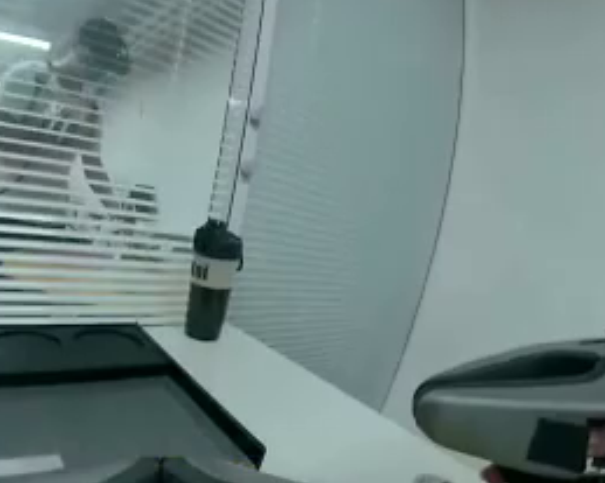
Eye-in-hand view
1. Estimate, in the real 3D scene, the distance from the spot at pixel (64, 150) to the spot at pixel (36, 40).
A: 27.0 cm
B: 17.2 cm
B: 17.2 cm
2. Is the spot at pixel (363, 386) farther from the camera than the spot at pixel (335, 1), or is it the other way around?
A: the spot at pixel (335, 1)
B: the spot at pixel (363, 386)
B: the spot at pixel (363, 386)
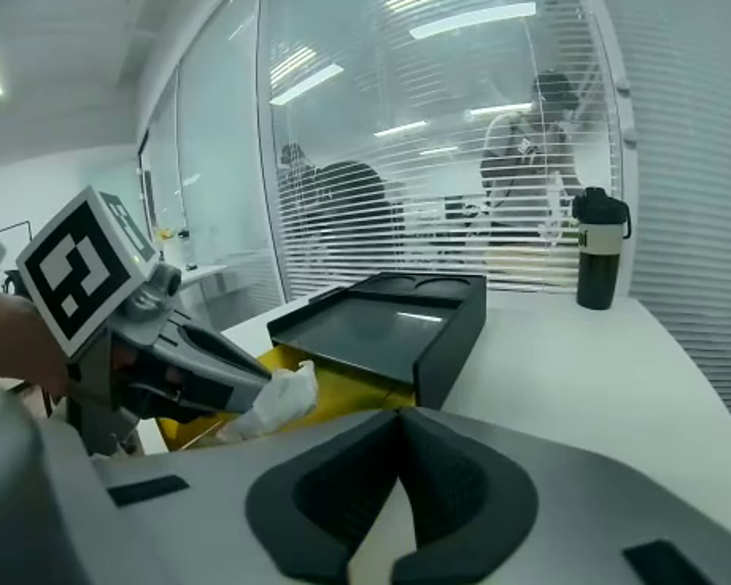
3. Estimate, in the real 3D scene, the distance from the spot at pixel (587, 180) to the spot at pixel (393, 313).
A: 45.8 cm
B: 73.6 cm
A: 45.8 cm
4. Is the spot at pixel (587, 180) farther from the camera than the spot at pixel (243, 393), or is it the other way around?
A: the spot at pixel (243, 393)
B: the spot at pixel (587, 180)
B: the spot at pixel (587, 180)
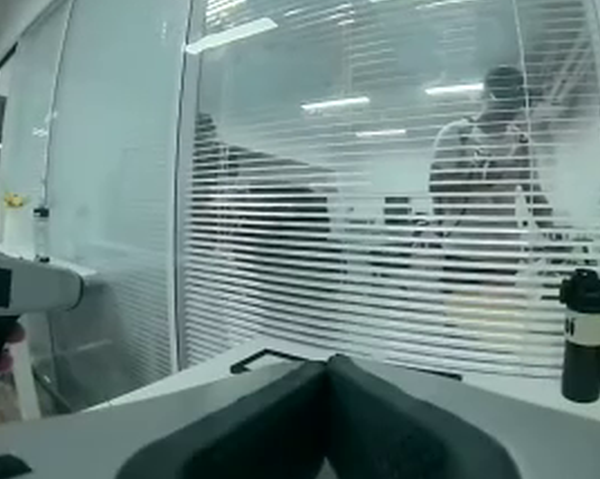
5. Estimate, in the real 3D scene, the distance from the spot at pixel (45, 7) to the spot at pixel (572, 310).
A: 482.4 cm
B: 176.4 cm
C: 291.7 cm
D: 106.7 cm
C: 291.7 cm
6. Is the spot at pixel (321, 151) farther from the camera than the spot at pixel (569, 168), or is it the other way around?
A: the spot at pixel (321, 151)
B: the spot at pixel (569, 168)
A: the spot at pixel (321, 151)
